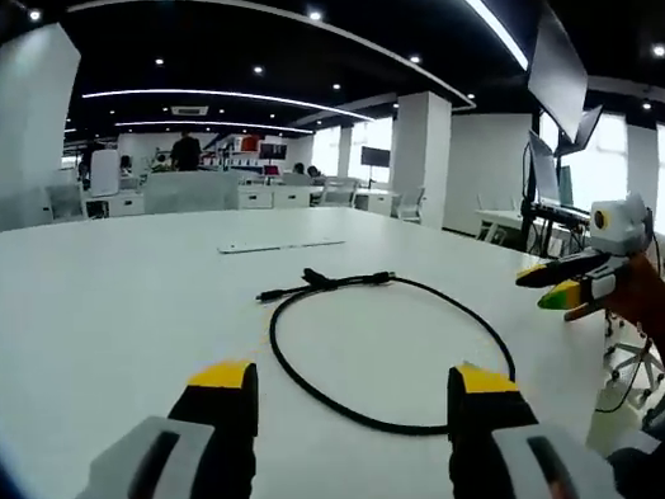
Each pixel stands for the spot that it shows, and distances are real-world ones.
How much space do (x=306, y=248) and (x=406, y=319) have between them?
1.045ft

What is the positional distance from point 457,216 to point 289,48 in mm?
4332

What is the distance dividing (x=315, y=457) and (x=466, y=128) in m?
5.811

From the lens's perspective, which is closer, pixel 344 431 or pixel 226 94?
pixel 344 431

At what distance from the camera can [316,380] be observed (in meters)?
0.196

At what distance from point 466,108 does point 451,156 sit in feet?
3.632

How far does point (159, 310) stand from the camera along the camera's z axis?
26.3 centimetres

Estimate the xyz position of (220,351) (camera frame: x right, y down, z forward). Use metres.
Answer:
(-0.103, 0.093, 0.218)

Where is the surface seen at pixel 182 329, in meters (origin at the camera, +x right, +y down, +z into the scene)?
(-0.157, 0.084, 0.238)

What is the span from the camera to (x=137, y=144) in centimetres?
494.9

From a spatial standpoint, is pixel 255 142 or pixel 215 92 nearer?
pixel 215 92

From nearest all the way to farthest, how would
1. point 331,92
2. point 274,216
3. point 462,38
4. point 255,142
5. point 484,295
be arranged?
1. point 484,295
2. point 274,216
3. point 462,38
4. point 331,92
5. point 255,142

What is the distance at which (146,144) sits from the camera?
5072 millimetres

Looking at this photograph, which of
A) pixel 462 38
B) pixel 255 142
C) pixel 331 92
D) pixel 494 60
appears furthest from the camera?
pixel 255 142

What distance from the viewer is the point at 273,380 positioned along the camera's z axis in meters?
0.191

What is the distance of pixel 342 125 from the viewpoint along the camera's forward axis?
19.563 ft

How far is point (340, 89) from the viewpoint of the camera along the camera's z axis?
4.586 m

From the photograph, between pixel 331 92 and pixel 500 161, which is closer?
pixel 500 161

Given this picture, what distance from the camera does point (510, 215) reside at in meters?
2.082

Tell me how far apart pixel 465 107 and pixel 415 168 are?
189.5 cm

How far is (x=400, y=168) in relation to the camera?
457.1cm

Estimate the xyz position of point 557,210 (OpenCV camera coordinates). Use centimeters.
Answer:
(63.7, -10.5, 55.3)

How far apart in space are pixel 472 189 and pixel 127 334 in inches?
215.12
